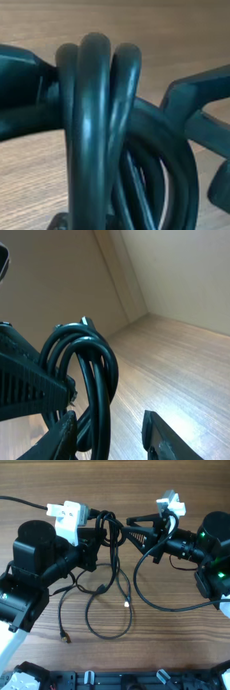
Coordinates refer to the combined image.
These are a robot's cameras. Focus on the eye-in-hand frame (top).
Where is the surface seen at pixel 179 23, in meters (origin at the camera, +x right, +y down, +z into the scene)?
(0.111, -0.158, 0.745)

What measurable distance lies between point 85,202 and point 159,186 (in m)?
0.048

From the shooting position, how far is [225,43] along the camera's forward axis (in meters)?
0.781

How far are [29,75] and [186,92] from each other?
6.0cm

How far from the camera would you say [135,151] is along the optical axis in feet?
0.378

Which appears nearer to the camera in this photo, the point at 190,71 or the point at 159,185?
the point at 159,185

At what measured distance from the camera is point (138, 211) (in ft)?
0.402

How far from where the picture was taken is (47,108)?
0.342 feet

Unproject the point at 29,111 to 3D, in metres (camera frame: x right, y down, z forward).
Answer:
(-0.020, -0.001, 0.103)

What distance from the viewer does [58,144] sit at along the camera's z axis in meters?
0.497

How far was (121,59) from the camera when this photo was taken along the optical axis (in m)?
0.094

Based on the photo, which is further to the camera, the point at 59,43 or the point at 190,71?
the point at 190,71

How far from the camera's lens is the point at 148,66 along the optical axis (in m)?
0.645

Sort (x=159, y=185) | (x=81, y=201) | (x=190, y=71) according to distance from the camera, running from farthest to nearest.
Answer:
(x=190, y=71) → (x=159, y=185) → (x=81, y=201)

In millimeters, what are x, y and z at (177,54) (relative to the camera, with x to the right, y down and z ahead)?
(98, -98, 694)

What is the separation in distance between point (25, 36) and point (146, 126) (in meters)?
0.475

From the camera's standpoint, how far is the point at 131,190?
11.9 centimetres

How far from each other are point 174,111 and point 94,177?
7.1 centimetres

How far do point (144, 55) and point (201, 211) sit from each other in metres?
0.242

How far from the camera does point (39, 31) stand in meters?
0.577

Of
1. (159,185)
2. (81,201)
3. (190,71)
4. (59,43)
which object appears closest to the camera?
(81,201)

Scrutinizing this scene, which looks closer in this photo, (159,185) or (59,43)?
(159,185)
